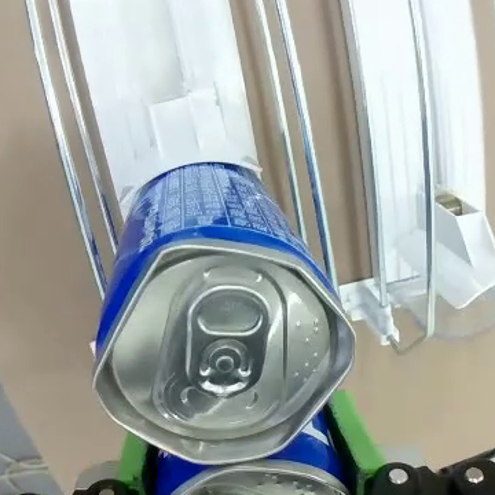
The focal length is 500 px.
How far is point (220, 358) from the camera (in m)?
0.096
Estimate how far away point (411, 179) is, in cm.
22.7
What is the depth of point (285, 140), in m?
0.216
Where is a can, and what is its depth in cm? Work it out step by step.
Location: (226, 338)
Edge pixels: (99, 395), (307, 251)
Apparent size = sqrt((307 - 99)^2 + (395 - 251)^2) = 253 px
Real size: about 5.1 cm
Distance = focal length * real size / apparent size = 500 * 5.1 / 253 = 10.1 cm
